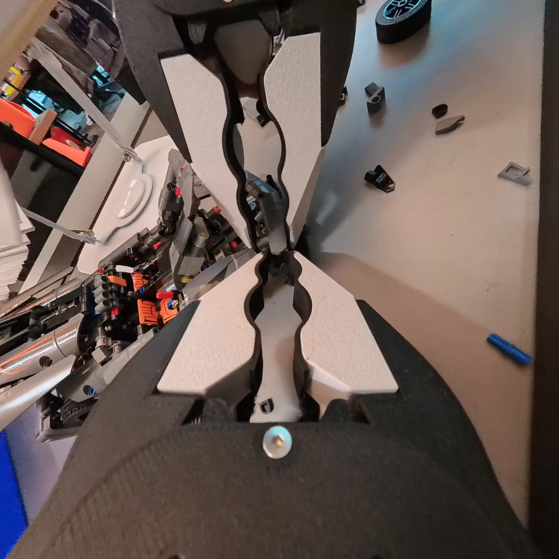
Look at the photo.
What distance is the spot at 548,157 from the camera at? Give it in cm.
approx. 12.3 centimetres
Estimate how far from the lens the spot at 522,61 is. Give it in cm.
approx. 15.1 centimetres
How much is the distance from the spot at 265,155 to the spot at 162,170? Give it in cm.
approx. 17.1 centimetres
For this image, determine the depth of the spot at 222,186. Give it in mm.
approx. 128 millimetres
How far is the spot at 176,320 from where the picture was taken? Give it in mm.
approx. 86 millimetres
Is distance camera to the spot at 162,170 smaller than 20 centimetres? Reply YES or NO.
NO
